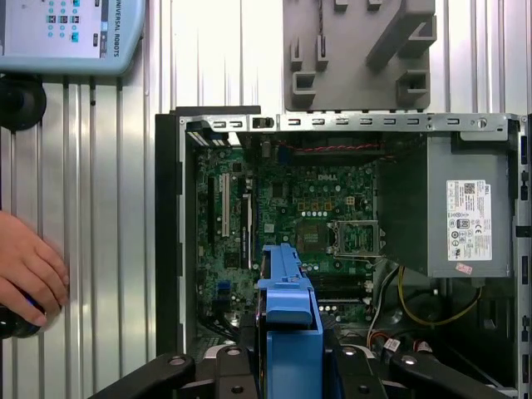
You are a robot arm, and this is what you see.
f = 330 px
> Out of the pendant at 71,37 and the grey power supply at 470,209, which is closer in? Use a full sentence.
The pendant at 71,37 and the grey power supply at 470,209 differ in depth, and the closer of them is the grey power supply.
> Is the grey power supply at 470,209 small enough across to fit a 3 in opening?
no
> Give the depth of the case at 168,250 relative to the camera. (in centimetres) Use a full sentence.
In camera coordinates, the case at 168,250 has a depth of 30 cm.
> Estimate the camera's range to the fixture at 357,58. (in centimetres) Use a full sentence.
Measured from the camera, the fixture at 357,58 is 47 cm away.
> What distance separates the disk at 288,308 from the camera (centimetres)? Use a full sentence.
From the viewpoint of this photo, the disk at 288,308 is 13 cm away.
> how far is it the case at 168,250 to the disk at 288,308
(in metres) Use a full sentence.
The distance from the case at 168,250 to the disk at 288,308 is 0.20 m.
